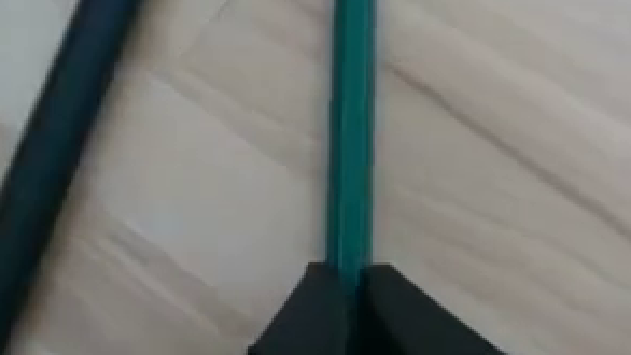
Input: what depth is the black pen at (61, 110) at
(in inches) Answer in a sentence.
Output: Seen from the camera, the black pen at (61, 110) lies at a depth of 4.0in.
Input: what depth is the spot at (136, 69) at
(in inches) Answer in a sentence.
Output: Seen from the camera, the spot at (136, 69) lies at a depth of 4.1in.
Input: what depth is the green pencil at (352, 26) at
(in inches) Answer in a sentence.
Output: Seen from the camera, the green pencil at (352, 26) lies at a depth of 4.2in.
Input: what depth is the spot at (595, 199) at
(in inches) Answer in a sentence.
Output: Seen from the camera, the spot at (595, 199) lies at a depth of 4.3in.
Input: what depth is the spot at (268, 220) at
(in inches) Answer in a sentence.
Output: Seen from the camera, the spot at (268, 220) lies at a depth of 4.0in.
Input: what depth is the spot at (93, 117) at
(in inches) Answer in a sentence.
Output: Seen from the camera, the spot at (93, 117) lies at a depth of 4.0in.
